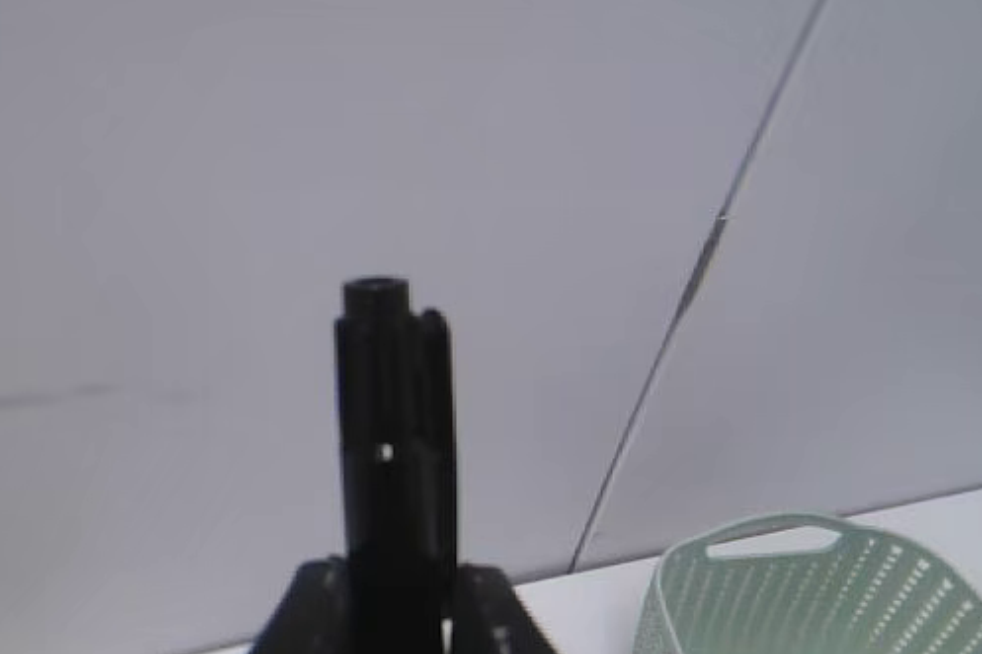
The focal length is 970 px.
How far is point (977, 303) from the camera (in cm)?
48.7
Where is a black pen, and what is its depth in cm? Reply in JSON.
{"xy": [392, 350], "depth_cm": 10.6}
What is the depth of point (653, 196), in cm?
36.7
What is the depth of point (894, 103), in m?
0.377
